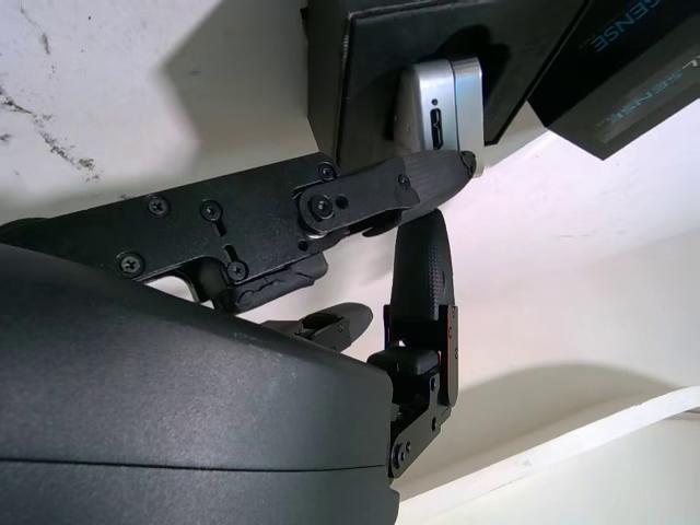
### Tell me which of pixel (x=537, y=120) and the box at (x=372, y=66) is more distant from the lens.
Looks like pixel (x=537, y=120).

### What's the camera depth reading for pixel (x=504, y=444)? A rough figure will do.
Its depth is about 94 cm.

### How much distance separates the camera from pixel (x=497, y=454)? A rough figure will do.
Its depth is about 83 cm.

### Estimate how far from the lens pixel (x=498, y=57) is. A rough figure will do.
Roughly 15 cm from the viewpoint.

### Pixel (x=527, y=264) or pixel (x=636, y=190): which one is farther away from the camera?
Pixel (x=527, y=264) is further away.

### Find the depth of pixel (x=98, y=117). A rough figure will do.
Depth: 16 cm.

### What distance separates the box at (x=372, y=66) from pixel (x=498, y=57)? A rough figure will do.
About 5 cm, straight-line.

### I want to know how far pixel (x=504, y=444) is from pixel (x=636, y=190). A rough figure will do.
My estimate is 67 cm.

